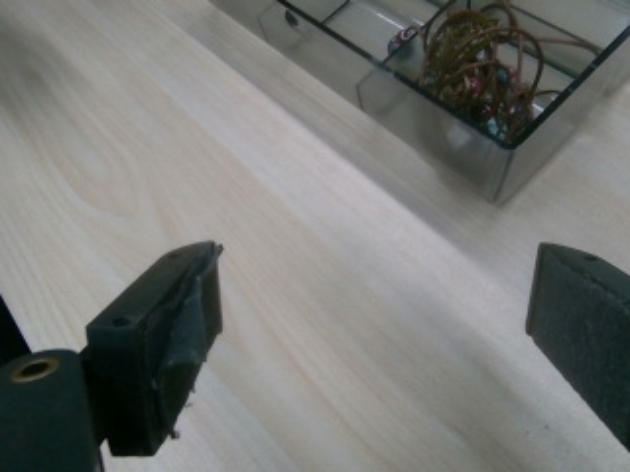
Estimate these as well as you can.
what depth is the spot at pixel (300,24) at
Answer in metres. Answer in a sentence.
The spot at pixel (300,24) sits 0.149 metres from the camera.

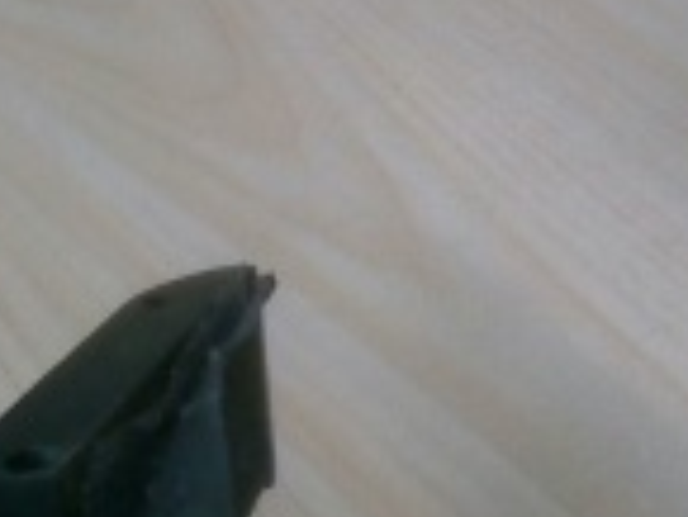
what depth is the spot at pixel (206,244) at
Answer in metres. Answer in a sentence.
The spot at pixel (206,244) sits 0.155 metres from the camera.

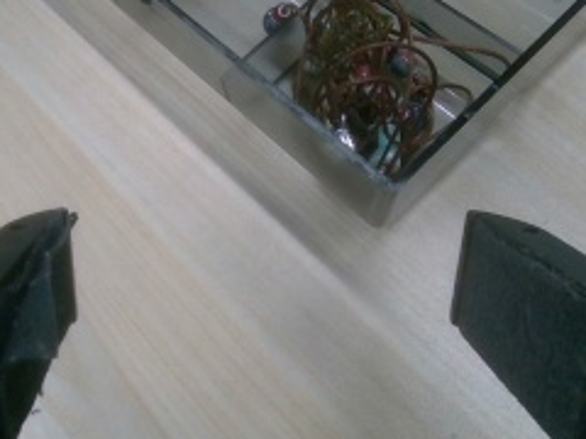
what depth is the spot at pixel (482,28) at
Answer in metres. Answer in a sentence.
The spot at pixel (482,28) sits 0.185 metres from the camera.

